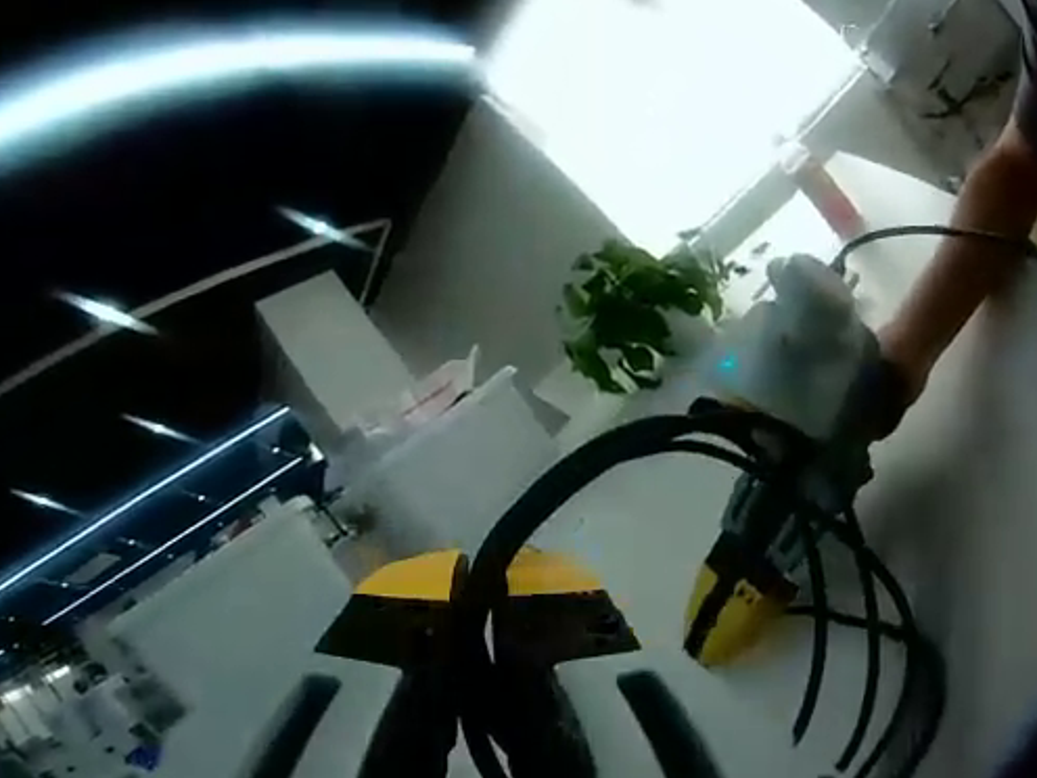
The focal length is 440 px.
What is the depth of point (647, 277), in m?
0.870
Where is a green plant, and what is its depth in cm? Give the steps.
Position in the image: (617, 306)
Opposite edges: (598, 387), (663, 258)
Span in pixels = √((663 - 598)² + (387 - 258)²) = 144 px
Real span ≈ 31.7 cm
Depth = focal length × real span / span in pixels = 440 × 31.7 / 144 = 96.9 cm
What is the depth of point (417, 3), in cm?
199.4
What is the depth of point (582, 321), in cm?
96.5
